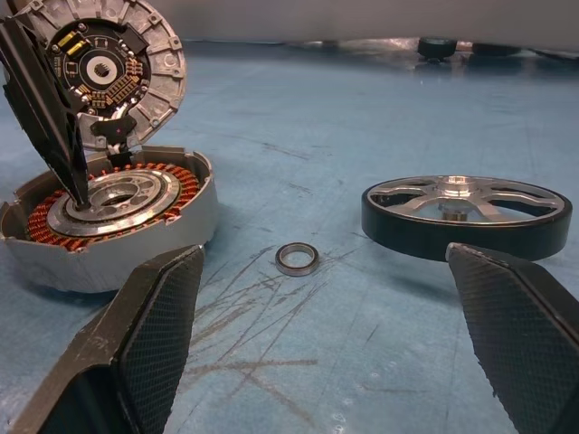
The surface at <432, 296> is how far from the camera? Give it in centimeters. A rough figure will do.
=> 15 cm from the camera.
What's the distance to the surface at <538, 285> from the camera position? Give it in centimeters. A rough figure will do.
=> 7 cm or so.
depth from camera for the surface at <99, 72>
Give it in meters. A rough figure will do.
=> Roughly 0.21 m from the viewpoint.
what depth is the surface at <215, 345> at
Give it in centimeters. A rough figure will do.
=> It's 14 cm away.
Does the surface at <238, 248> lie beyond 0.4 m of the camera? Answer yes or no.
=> No.
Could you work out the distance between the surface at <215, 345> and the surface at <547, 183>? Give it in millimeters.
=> About 219 mm.
